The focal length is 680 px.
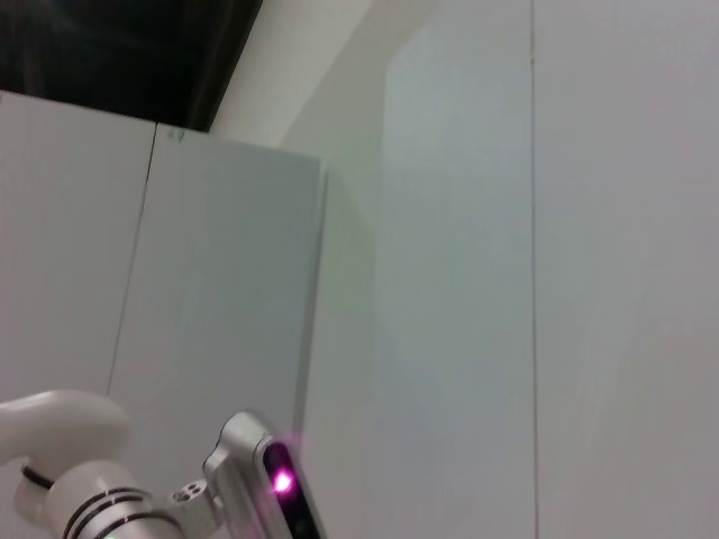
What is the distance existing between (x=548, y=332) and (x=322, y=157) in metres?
0.968

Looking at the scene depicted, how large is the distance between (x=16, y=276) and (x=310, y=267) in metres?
0.555

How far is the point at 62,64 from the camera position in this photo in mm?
4235

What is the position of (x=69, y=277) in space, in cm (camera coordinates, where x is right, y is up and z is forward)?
(-56.5, -1.1, 129.9)

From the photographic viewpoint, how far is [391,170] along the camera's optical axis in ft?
3.449

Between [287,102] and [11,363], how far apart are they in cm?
102.9

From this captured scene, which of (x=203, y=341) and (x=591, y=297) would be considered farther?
(x=203, y=341)

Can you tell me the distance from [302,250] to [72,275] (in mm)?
447

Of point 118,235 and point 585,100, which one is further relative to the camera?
point 118,235

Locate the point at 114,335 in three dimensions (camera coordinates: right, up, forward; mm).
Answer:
(-480, -119, 1298)

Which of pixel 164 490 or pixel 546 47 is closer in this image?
pixel 546 47

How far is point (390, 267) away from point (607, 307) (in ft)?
1.512

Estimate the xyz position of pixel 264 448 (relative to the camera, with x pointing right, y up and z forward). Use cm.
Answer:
(-5.9, -10.2, 39.3)

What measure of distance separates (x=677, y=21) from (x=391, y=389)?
55.1 cm

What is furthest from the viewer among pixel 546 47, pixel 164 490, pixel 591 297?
pixel 164 490

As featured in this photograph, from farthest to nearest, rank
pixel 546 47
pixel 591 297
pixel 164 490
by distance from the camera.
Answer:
pixel 164 490, pixel 546 47, pixel 591 297

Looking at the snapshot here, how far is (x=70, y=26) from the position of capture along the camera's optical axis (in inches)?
163.40

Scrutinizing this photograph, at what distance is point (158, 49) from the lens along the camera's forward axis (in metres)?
4.290

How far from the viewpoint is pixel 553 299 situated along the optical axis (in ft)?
2.039

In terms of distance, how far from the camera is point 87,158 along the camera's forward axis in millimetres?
1357

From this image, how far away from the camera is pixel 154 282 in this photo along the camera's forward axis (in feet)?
4.398

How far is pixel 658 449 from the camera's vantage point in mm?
486

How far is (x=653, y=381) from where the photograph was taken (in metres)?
0.501
